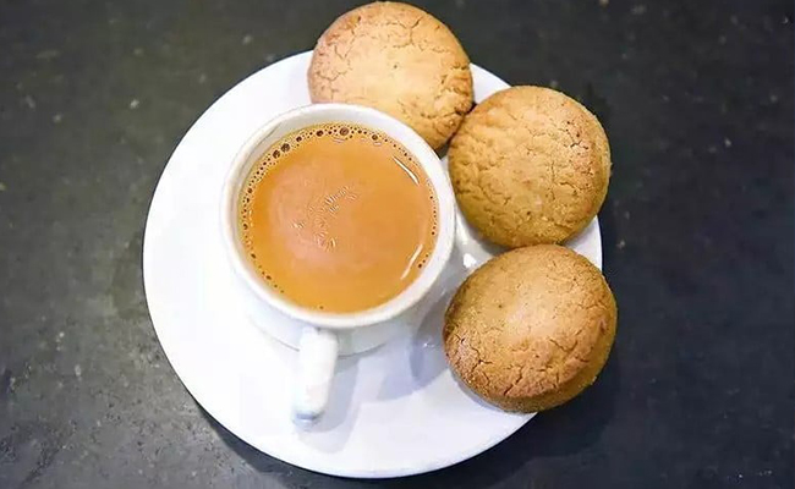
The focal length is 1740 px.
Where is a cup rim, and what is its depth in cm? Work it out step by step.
Position in the image: (379, 125)
Edge pixels: (223, 188), (453, 240)
Span in pixels = √((453 − 223)² + (240 − 188)²) = 236 px
True span ≈ 7.0 cm
Depth = focal length × true span / span in pixels = 1740 × 7.0 / 236 = 51.6 cm
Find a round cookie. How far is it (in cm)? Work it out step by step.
Position in the image: (531, 328)
Edge pixels: (459, 375), (603, 280)
Span in pixels = √((603 − 459)² + (375 − 280)²) = 173 px
True span ≈ 5.3 cm
Depth = focal length × true span / span in pixels = 1740 × 5.3 / 173 = 53.3 cm
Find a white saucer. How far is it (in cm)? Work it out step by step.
Position in the image: (257, 368)
Edge pixels: (169, 163), (437, 467)
Span in pixels = √((437 − 169)² + (467 − 163)²) = 405 px
True span ≈ 12.7 cm
Depth = focal length × true span / span in pixels = 1740 × 12.7 / 405 = 54.6 cm
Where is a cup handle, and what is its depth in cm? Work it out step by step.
Position in the image: (314, 373)
Edge pixels: (306, 422), (321, 329)
Span in pixels = √((321 − 306)² + (422 − 329)²) = 94 px
True span ≈ 2.7 cm
Depth = focal length × true span / span in pixels = 1740 × 2.7 / 94 = 50.0 cm
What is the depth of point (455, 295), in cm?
54.2
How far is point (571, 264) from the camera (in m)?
0.535
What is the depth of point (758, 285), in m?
0.611
